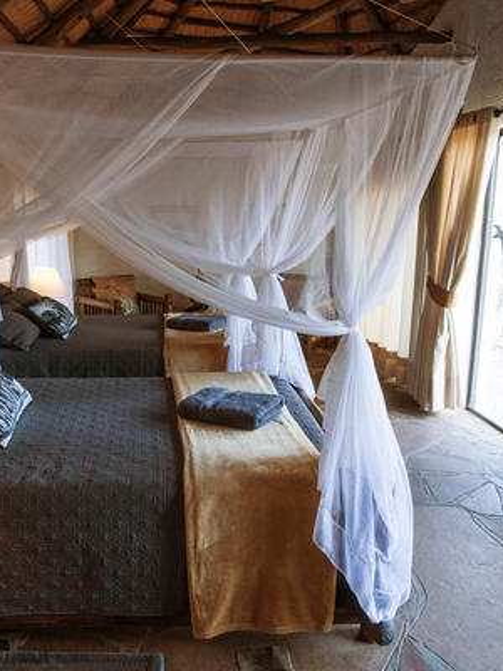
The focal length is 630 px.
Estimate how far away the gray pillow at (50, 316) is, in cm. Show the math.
Edge pixels: (37, 300), (70, 335)
Physical span ~ 35.1 cm
Apparent span = sqrt((70 - 37)**2 + (335 - 300)**2) = 48 px
Distance = focal length * physical span / apparent span = 630 * 35.1 / 48 = 460.7 cm
